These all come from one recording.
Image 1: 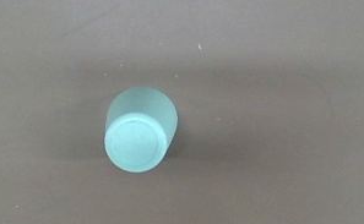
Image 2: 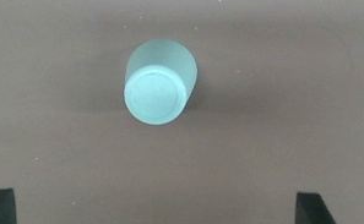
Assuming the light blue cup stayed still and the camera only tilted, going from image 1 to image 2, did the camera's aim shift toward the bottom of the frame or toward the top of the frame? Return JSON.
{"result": "toward the bottom of the frame"}

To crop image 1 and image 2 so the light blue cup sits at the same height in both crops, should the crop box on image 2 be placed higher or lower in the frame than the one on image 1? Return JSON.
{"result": "higher"}

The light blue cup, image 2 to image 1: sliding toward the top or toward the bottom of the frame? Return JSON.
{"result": "toward the bottom"}

